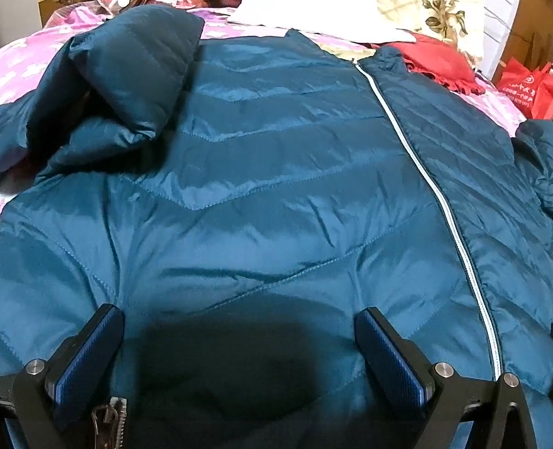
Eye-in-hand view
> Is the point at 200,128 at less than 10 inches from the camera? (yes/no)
Yes
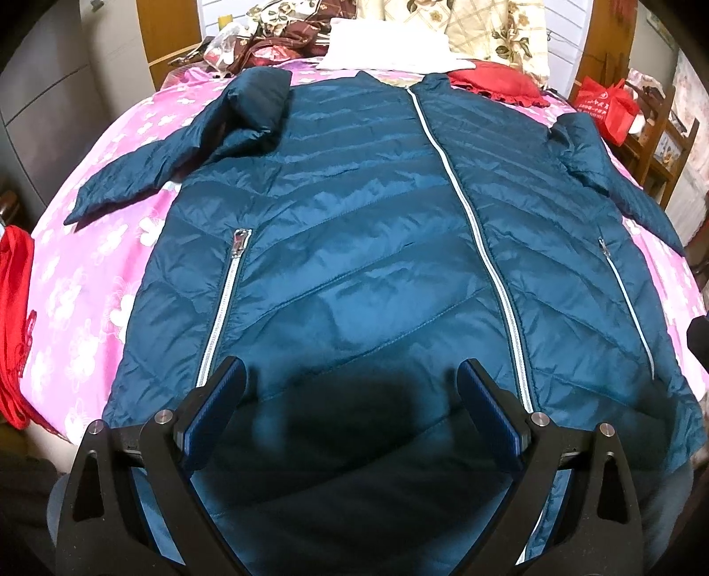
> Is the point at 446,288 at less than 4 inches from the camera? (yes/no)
No
